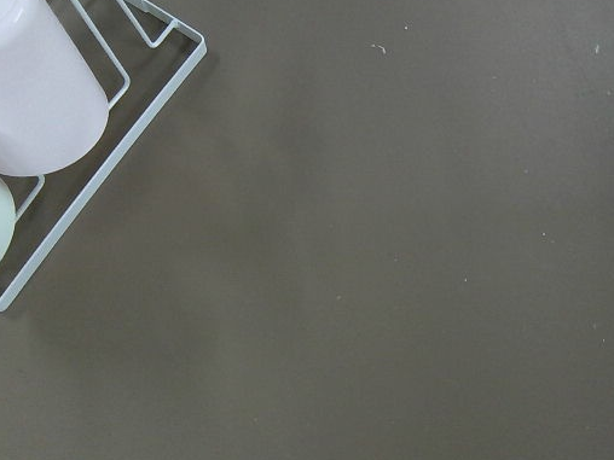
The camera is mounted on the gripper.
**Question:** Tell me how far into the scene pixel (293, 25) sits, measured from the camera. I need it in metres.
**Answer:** 0.413

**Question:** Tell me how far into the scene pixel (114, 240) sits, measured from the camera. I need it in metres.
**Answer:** 0.372

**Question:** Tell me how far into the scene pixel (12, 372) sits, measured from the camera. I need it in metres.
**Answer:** 0.351

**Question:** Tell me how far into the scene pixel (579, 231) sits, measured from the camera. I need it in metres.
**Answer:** 0.387

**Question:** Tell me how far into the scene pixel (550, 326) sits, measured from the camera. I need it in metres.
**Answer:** 0.371

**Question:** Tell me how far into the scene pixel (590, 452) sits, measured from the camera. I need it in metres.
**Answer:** 0.355

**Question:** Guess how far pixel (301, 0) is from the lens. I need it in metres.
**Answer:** 0.418

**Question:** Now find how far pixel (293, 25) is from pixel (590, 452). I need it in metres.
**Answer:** 0.353

